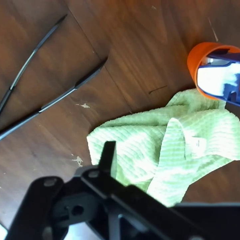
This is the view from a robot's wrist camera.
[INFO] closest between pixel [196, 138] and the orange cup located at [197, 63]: The orange cup located at [197, 63].
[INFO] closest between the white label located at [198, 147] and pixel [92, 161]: The white label located at [198, 147].
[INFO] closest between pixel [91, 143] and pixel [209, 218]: Pixel [209, 218].
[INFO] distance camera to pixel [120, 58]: 40.1 cm.
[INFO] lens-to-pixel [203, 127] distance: 38.3 cm.
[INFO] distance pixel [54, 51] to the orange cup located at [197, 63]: 22.1 cm.
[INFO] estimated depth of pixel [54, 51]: 39.5 cm.
